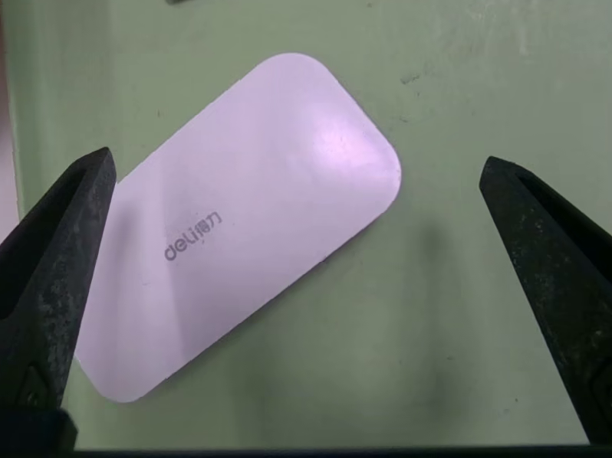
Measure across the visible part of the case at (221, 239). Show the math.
True size ≈ 6.0 cm
Opposite edges: (152, 152), (270, 300)
Size in pixels = sqrt((270 - 152)^2 + (300 - 152)^2) = 189 px
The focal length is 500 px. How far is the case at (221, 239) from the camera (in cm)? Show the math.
Distance from the camera = focal length * true size / size in pixels = 500 * 6.0 / 189 = 15.9 cm
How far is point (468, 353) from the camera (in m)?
0.16
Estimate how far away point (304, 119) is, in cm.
15.2
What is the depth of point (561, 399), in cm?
15.6
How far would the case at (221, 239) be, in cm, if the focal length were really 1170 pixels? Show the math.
Distance from the camera = focal length * true size / size in pixels = 1170 * 6.0 / 189 = 37.1 cm
